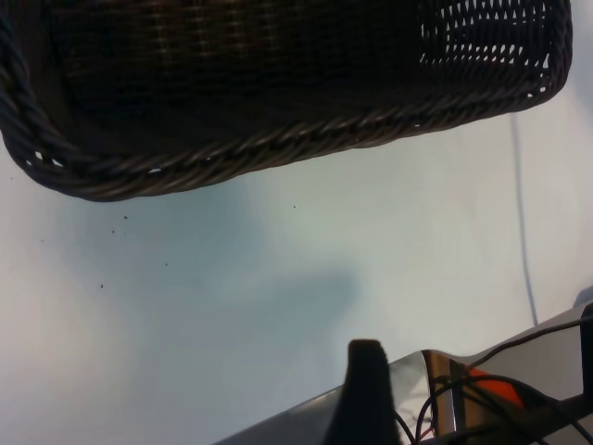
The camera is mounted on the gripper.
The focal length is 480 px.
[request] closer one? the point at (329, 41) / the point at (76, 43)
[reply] point at (76, 43)
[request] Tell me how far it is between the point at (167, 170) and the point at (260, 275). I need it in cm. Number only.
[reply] 14.4
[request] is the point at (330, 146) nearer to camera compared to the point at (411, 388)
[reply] Yep.
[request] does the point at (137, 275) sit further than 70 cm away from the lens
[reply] Nope.
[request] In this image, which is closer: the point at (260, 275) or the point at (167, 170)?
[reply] point at (167, 170)
